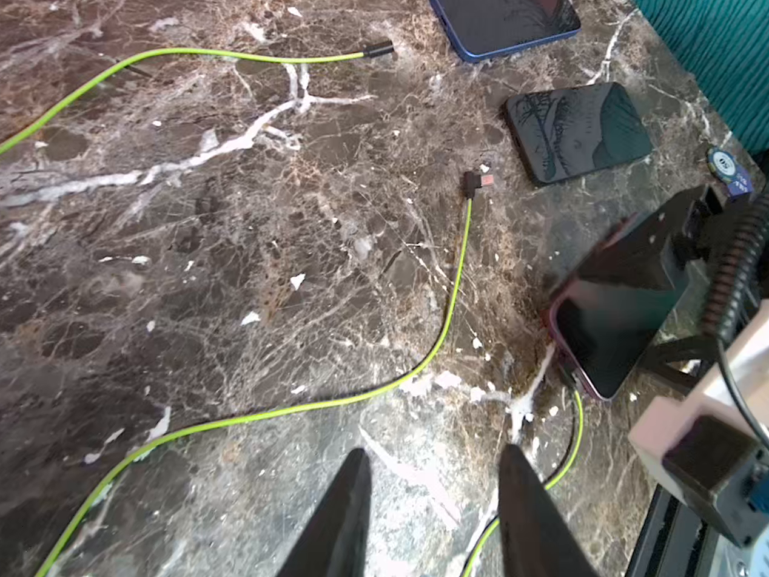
the black phone at pixel <578, 132> forward distance from tips along the tool axis:
27.4 centimeters
the blue-rimmed phone at pixel <503, 9> ahead of fingertips along the approach axis:
32.3 centimeters
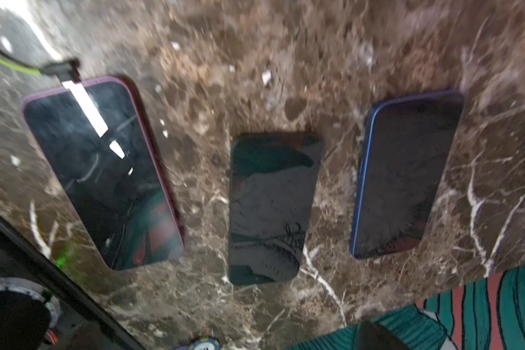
the dark plug at pixel <61, 68> forward distance from tips along the tool axis:
10.9 centimeters
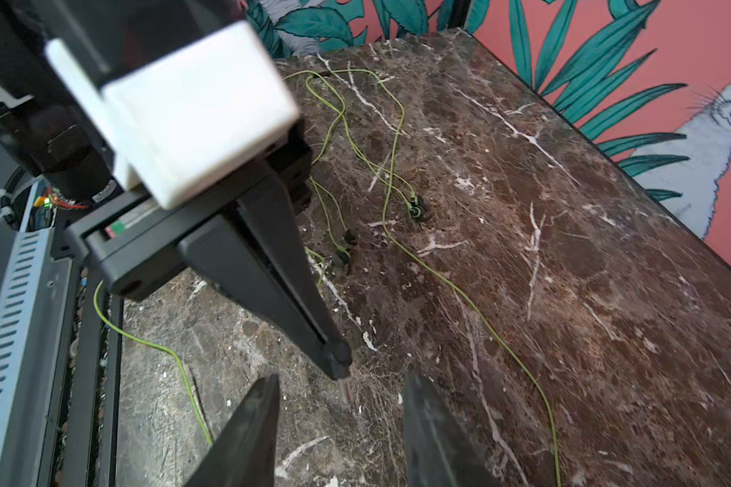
the plug at pixel <417, 209> forward distance from tips along the tool axis:
33.4 centimeters
